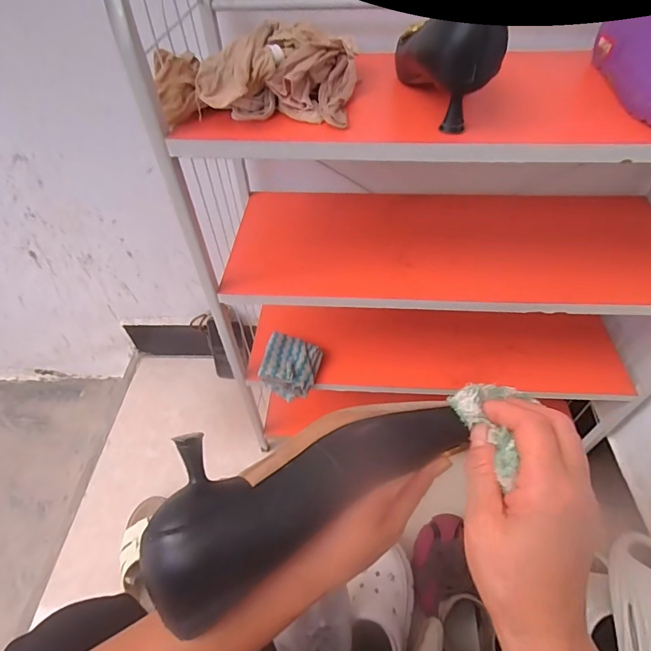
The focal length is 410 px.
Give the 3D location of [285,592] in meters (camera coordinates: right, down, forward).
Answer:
(-0.023, 0.153, 0.235)

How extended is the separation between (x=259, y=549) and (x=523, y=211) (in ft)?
2.034

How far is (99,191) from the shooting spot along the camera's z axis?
28.27 inches

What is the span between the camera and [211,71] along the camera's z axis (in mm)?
367

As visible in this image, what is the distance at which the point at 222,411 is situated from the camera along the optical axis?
3.006 feet

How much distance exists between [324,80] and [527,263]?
0.366 meters

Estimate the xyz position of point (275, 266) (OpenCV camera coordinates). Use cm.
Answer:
(-6.8, -8.0, 55.1)

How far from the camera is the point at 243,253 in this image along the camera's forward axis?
0.552 meters

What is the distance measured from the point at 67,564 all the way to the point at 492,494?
2.665 ft

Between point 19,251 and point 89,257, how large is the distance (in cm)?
13.5

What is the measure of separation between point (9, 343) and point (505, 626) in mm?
1288

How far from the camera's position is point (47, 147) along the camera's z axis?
0.662 metres

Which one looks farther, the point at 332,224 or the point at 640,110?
the point at 332,224

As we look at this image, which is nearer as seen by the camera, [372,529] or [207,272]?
[372,529]

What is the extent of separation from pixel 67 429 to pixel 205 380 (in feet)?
1.432

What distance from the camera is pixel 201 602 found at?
0.218 m

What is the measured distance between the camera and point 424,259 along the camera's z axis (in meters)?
0.552

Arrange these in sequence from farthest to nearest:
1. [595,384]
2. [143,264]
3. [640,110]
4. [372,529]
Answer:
[143,264] > [595,384] > [640,110] > [372,529]

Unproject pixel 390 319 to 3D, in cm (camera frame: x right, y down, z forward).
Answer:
(11.1, -1.1, 70.1)

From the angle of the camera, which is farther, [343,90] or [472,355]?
[472,355]

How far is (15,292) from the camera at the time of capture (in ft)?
2.980

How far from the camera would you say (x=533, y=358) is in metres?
0.671

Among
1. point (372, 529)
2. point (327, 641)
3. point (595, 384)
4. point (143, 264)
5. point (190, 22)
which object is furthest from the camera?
point (143, 264)
